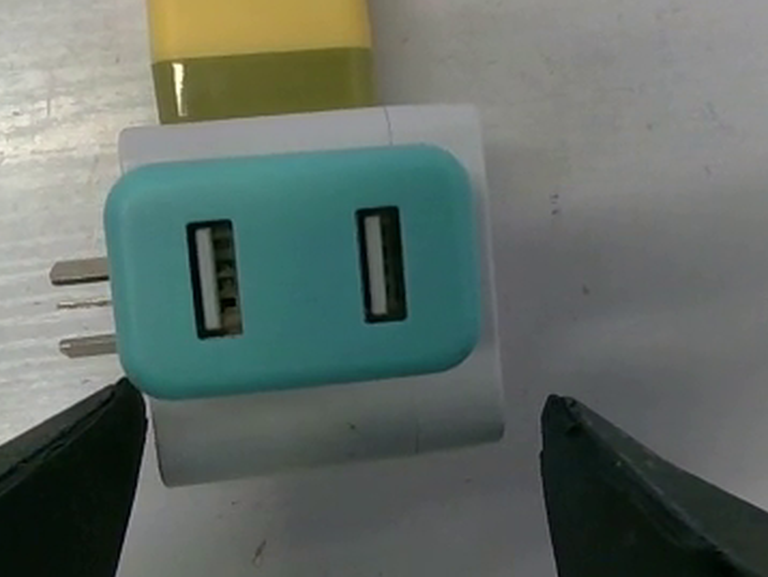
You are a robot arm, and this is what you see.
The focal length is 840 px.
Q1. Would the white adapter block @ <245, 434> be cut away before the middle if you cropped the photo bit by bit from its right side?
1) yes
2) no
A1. 2

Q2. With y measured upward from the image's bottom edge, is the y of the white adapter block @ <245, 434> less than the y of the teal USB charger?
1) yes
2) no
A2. 1

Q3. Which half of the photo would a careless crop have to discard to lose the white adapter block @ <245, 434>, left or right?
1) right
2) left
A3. 2

